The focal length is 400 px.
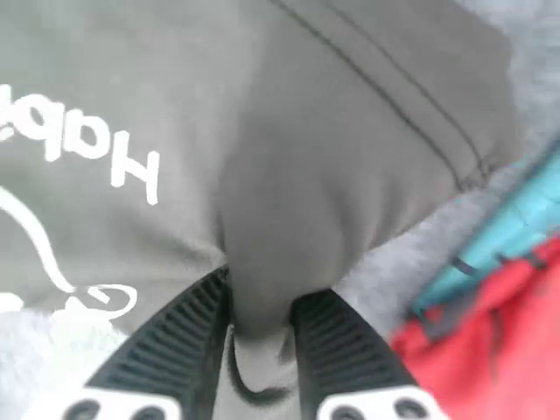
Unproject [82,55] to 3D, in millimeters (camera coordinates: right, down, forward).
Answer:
(-68, -53, 140)

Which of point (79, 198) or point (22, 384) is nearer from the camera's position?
point (79, 198)

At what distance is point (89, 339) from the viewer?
0.686 feet

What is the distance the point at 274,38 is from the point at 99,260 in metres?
0.112

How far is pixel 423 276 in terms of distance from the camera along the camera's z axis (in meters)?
0.181

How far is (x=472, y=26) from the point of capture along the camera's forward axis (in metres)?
0.127

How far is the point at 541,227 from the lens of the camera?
0.490 feet

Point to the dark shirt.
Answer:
[289,131]

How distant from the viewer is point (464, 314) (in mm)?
162

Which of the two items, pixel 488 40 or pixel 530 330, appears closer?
pixel 488 40

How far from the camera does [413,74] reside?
0.422 feet

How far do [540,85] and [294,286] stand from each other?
4.39 inches

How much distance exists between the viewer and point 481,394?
6.62 inches

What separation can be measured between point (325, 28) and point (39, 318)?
0.197 metres

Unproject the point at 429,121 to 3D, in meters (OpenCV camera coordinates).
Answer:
(0.050, -0.028, 0.131)

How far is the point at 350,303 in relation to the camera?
19.1 cm

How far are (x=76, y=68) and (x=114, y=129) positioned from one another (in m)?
0.024

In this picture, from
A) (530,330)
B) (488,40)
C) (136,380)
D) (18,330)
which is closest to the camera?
(136,380)
